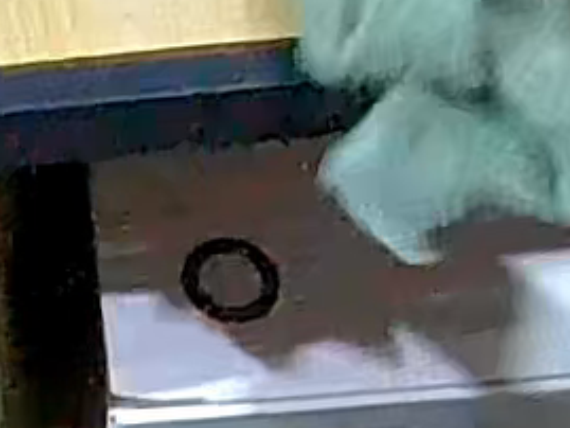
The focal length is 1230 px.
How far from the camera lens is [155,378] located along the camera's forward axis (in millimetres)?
513

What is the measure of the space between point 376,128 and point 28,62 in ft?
0.35

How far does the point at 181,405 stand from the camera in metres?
0.51

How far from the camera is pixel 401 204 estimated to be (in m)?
0.39

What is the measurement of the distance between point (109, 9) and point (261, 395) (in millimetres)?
200

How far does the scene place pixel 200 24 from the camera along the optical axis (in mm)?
380

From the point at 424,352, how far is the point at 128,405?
0.13m

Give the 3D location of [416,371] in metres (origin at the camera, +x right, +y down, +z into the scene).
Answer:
(0.053, 0.065, 0.536)

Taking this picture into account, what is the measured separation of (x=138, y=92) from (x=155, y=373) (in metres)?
0.17

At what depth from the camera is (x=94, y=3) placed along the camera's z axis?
387 millimetres

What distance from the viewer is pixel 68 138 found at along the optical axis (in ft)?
1.28

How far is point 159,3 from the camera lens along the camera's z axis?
1.267ft

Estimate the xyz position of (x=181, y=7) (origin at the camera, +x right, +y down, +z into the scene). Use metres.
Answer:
(-0.033, -0.065, 0.385)

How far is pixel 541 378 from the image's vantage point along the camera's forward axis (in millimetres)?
531

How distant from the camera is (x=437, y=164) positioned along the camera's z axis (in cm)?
38.3

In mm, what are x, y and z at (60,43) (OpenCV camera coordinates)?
(-70, -53, 375)
